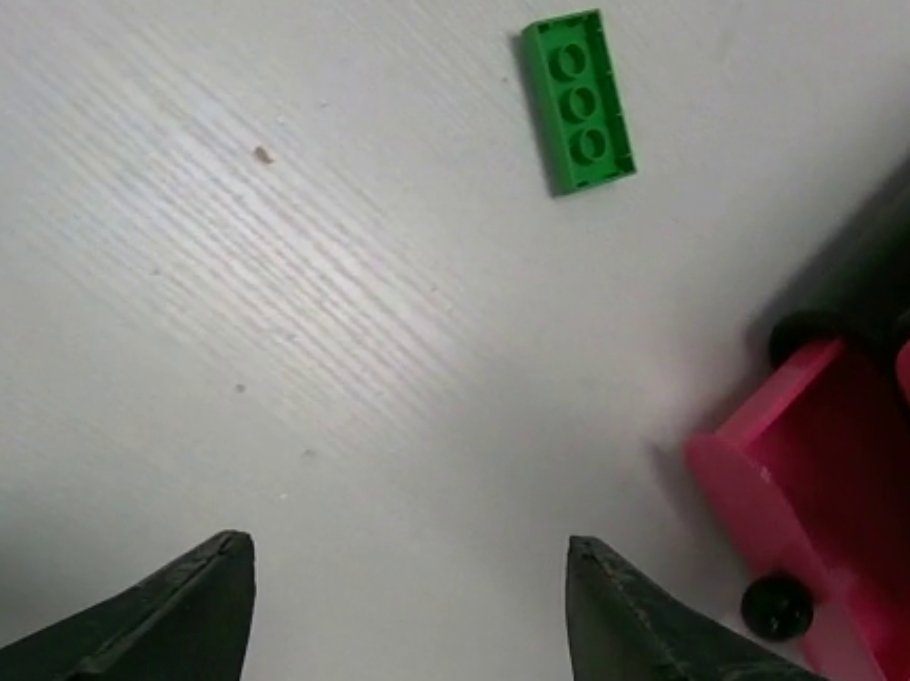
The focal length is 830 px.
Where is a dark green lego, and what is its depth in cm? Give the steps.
Pixel: (581, 114)
Edges: (557, 17), (597, 184)
Size in pixels = sqrt((597 - 557)^2 + (184 - 17)^2) = 172 px
Actual size ≈ 6.4 cm
Depth = focal length * actual size / size in pixels = 830 * 6.4 / 172 = 30.9 cm
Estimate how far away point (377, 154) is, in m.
0.299
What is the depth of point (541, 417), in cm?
34.1
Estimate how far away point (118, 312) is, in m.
0.269
